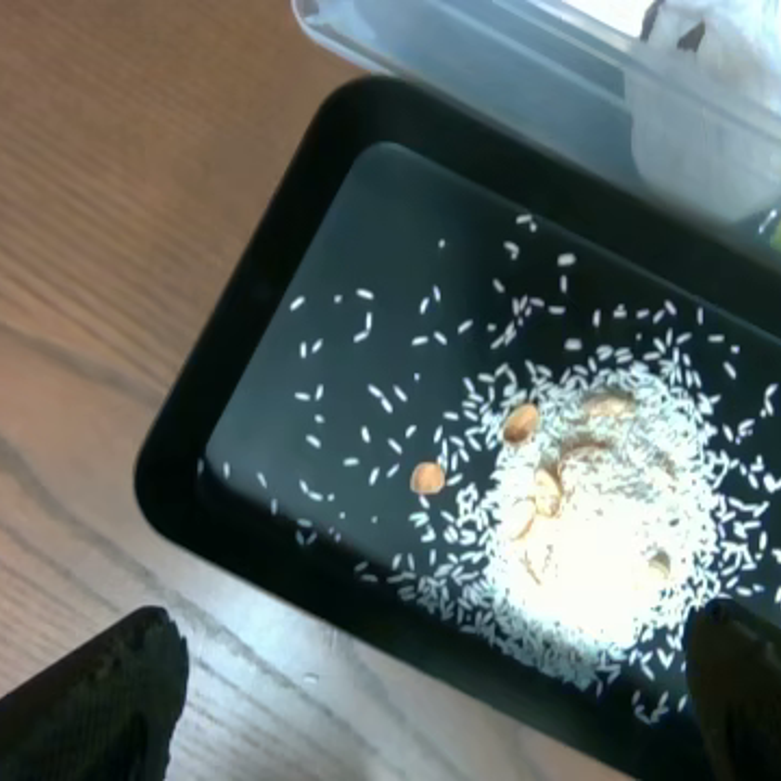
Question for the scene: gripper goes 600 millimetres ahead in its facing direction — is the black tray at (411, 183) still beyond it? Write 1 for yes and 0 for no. 0
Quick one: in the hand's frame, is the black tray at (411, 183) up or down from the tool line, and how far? 21 millimetres up
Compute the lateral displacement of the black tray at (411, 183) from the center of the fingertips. 7 millimetres to the left
